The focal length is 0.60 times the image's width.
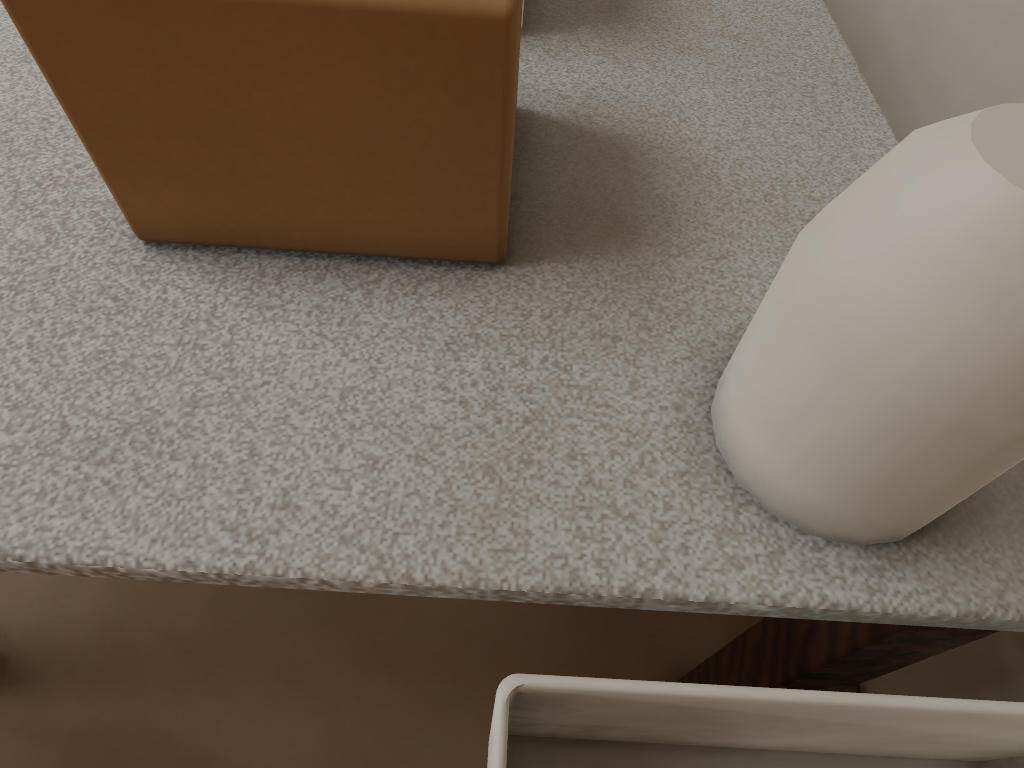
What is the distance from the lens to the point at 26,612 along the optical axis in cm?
100.1

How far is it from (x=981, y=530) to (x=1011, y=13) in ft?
2.145

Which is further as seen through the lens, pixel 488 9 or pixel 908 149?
pixel 488 9

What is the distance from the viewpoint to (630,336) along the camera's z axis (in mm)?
477

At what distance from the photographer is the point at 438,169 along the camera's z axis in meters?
0.437

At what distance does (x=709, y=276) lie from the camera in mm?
519

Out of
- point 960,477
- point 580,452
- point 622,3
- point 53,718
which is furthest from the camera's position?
point 53,718

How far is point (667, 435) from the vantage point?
1.402 feet

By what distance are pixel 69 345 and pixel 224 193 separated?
0.154 meters

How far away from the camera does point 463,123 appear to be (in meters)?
0.408

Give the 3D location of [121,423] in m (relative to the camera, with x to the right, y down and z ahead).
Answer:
(-0.257, 0.026, 0.413)

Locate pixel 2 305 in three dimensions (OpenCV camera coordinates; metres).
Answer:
(-0.378, -0.058, 0.465)

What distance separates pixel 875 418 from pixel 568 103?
48.7cm

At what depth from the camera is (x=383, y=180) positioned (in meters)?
0.446

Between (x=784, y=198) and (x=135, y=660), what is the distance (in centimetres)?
109.8

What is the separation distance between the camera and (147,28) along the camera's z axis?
367 millimetres

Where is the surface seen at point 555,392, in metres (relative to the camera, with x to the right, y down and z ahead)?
(0.031, 0.006, 0.444)

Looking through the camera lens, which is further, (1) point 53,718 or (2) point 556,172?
(1) point 53,718

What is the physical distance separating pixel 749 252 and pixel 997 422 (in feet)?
0.965

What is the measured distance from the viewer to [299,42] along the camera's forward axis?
14.55 inches

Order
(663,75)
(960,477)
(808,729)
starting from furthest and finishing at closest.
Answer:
(663,75) > (808,729) > (960,477)

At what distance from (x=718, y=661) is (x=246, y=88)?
0.786m
